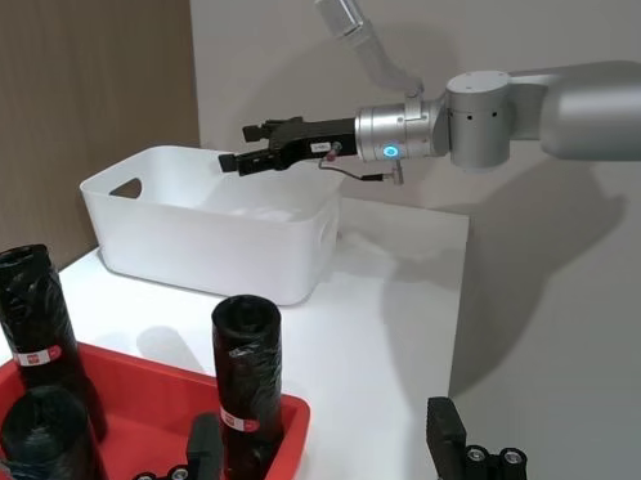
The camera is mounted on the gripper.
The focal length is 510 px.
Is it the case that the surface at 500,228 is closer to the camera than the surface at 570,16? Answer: No.
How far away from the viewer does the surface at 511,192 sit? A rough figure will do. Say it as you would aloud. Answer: Eighty-one centimetres.
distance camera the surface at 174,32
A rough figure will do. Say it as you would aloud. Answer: Eighty-one centimetres.
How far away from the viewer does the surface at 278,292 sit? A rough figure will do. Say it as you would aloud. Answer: Fifty-eight centimetres.
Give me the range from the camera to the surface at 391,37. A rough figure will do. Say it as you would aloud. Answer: Seventy-seven centimetres.
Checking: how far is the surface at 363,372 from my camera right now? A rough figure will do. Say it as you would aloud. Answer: Forty-nine centimetres.
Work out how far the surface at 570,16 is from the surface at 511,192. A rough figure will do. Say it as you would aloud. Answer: Twenty-six centimetres.
